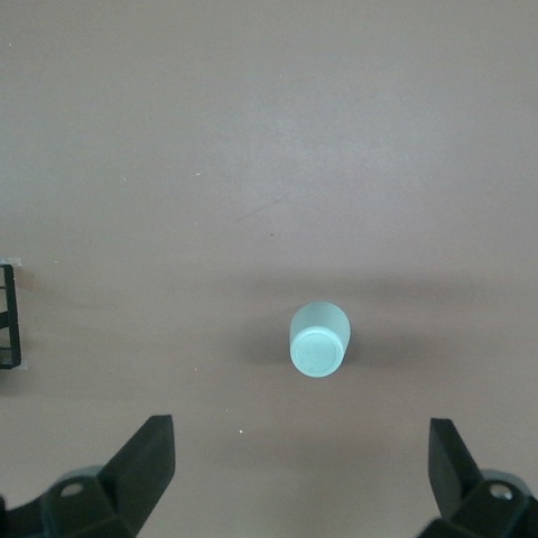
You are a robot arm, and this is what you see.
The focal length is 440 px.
What's the camera depth reading for the mint cup? (Unit: centimeters) Answer in a sentence. Answer: The camera is 45 cm from the mint cup.
